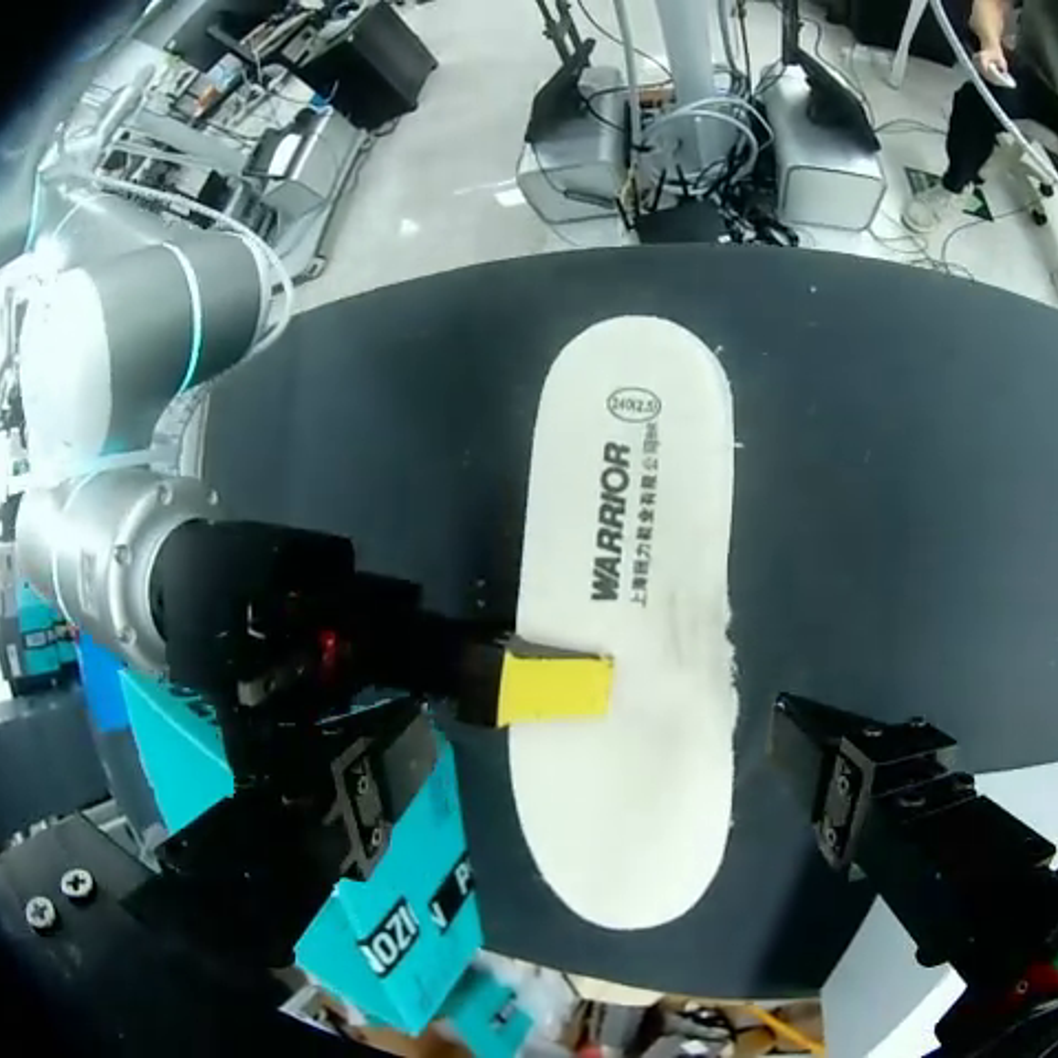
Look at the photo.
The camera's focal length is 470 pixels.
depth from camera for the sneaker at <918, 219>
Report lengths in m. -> 0.784 m
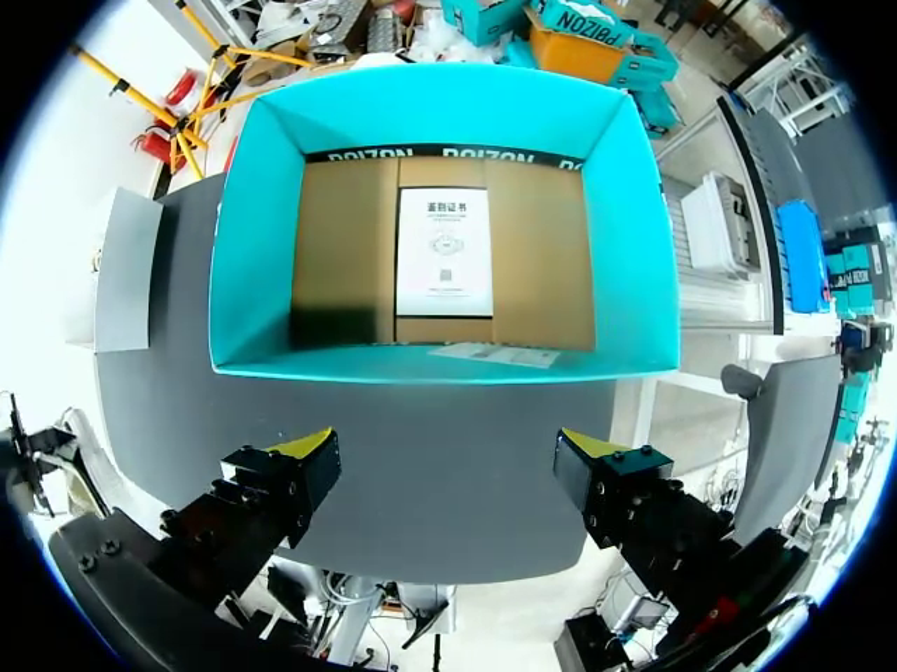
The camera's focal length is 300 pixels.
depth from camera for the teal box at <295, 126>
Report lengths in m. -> 0.252 m
